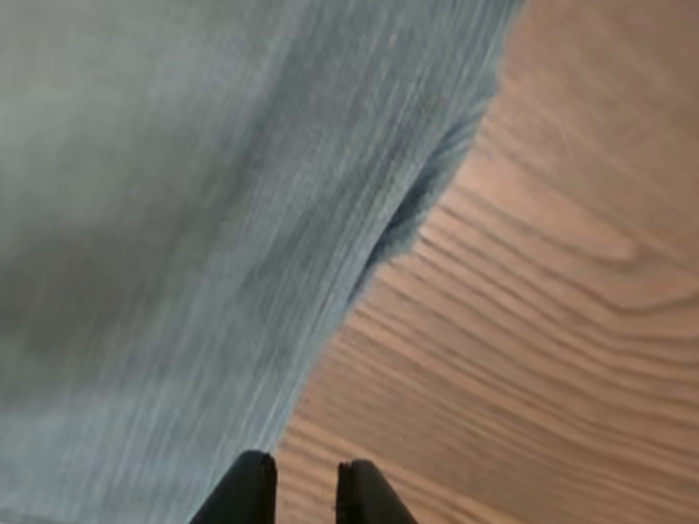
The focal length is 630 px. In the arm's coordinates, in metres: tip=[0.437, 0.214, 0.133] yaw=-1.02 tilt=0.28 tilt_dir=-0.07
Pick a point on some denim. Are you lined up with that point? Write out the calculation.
Denim: at (82, 131)
Spot straight below the gripper: (246, 271)
Offset right in the image ≈ -0.052 m
Offset up in the image ≈ 0.049 m
Image right, in the arm's axes = (cos(yaw), sin(yaw)) = (cos(-1.02), sin(-1.02)) = (0.523, -0.852)
Image up, in the arm's axes = (-sin(yaw), cos(yaw)) = (0.852, 0.523)
Move = offset right × image right + offset up × image up = -0.052 × (0.523, -0.852) + 0.049 × (0.852, 0.523) = (0.015, 0.070) m
Target = tip + move = (0.437, 0.214) + (0.015, 0.070) = (0.452, 0.284) m
Length of the move = √(0.015² + 0.070²) = 0.072 m
Lined up (within 0.02 m)? 0.072 ≥ 0.02, so no
